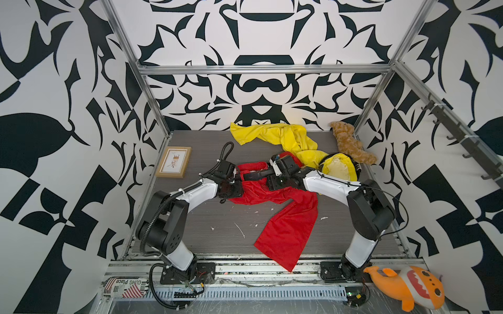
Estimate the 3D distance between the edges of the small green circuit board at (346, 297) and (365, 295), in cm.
6.6
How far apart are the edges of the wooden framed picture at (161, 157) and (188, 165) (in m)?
0.159
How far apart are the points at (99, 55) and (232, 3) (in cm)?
52.9
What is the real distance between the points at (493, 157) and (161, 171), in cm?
123.6
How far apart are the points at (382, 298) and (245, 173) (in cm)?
67.9
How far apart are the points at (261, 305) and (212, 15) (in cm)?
109.5
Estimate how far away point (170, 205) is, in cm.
50.1
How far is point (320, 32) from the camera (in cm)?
83.0
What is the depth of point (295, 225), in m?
0.861
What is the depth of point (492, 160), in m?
0.537
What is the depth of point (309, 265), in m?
0.781
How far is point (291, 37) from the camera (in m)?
0.845
